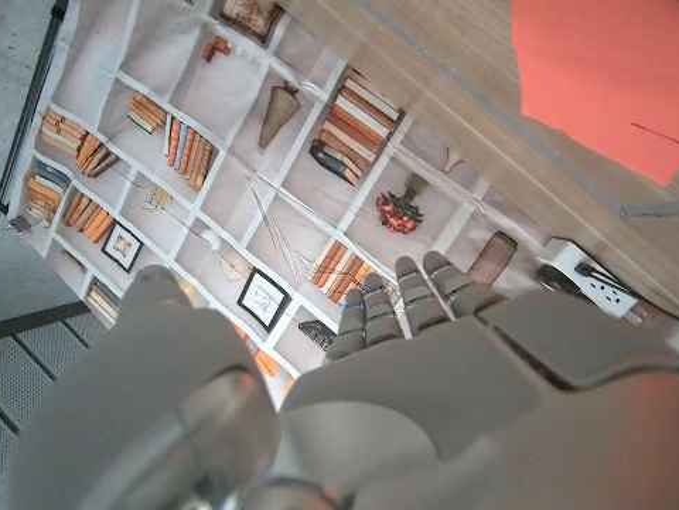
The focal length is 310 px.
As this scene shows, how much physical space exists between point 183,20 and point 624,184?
34.05 inches

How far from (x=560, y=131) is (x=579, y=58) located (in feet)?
0.312

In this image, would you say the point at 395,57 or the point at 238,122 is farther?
the point at 238,122

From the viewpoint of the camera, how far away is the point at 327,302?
0.672 metres

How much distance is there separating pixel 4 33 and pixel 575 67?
124.2cm

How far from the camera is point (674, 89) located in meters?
0.174

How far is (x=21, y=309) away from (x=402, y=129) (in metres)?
1.774

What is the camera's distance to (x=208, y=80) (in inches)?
28.25

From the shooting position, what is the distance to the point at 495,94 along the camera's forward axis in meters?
0.319

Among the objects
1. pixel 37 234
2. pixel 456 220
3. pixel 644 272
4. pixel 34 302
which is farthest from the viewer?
pixel 34 302

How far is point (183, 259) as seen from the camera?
2.522ft

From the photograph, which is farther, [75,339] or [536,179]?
[75,339]

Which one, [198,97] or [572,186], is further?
[198,97]

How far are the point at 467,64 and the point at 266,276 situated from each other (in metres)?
0.536

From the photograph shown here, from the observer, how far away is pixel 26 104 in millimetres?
900

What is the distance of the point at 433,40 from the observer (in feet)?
1.062

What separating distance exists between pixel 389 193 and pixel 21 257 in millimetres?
1492

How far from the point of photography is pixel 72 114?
0.847 metres

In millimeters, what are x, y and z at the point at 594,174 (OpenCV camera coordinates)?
(247, -71, 305)

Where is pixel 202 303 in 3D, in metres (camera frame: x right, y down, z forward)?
(-0.329, 0.109, 0.760)

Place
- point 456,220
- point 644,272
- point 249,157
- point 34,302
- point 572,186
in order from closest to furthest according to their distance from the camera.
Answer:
point 572,186, point 644,272, point 456,220, point 249,157, point 34,302

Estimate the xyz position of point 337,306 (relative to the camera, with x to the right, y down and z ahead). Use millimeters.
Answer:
(-4, 102, 667)

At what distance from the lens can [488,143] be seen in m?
0.437
